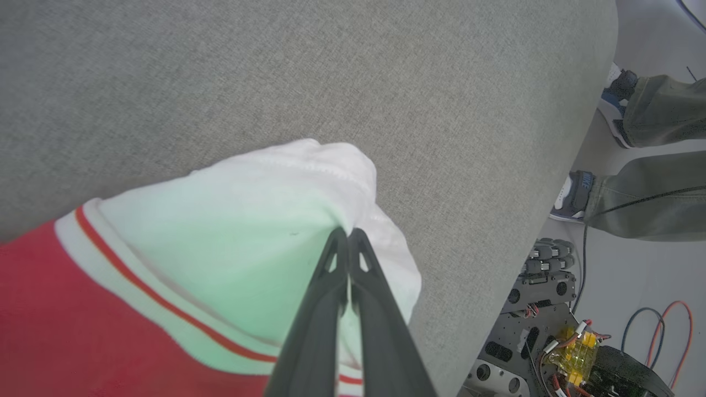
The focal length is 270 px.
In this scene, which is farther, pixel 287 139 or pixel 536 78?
pixel 536 78

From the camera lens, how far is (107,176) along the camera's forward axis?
0.401 feet

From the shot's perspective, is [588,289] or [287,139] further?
[588,289]

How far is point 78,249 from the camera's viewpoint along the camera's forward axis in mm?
116

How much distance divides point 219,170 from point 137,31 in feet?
0.27

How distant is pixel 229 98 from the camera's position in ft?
0.45

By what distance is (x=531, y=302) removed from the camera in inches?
17.81

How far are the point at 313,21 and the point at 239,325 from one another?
0.557 feet

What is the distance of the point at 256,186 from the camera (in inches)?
5.06

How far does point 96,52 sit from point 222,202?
0.10 m

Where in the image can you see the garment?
(67, 331)

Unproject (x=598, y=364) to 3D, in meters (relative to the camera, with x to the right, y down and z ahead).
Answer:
(0.478, 0.338, 0.493)

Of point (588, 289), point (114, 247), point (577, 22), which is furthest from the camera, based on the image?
point (588, 289)

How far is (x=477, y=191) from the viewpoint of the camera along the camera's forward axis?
0.19 m

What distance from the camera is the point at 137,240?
12.1 centimetres

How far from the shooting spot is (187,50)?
13.5 centimetres

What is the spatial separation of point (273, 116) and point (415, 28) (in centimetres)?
10.9

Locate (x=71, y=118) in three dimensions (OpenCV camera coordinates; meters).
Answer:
(-0.131, -0.033, 0.120)
